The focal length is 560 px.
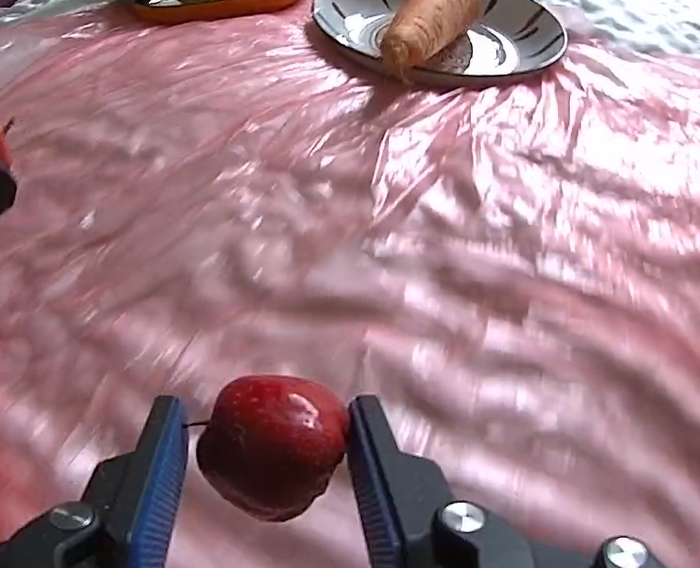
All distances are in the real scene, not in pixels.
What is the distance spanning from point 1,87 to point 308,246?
0.261m

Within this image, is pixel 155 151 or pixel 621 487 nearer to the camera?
pixel 621 487

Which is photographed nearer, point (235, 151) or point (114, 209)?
point (114, 209)

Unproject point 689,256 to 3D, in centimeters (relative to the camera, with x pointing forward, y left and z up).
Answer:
(23.1, -16.3, 1.1)

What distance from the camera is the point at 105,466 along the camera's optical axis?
0.300ft

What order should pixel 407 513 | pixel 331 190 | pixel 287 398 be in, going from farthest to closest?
1. pixel 331 190
2. pixel 287 398
3. pixel 407 513

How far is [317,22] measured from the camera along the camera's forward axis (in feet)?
1.209

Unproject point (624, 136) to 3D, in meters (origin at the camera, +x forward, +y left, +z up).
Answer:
(0.290, -0.162, 0.082)

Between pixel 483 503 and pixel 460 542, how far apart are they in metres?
0.098

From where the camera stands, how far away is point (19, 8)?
508 mm

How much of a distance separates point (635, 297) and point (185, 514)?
7.66 inches

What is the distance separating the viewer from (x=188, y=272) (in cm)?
22.9

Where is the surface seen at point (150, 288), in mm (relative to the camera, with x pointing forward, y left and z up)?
(222, 83, -2)

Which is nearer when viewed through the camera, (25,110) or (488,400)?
(488,400)

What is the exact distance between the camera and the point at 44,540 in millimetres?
67

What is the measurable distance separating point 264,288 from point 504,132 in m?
0.158

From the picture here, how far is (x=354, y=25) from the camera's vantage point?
0.403 metres

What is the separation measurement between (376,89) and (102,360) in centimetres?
22.6

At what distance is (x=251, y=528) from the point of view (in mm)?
160

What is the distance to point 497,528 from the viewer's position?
0.079 m

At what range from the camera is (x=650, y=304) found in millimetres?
216

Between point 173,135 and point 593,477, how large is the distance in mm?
258

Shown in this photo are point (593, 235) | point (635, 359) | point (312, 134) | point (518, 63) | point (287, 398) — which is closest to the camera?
point (287, 398)
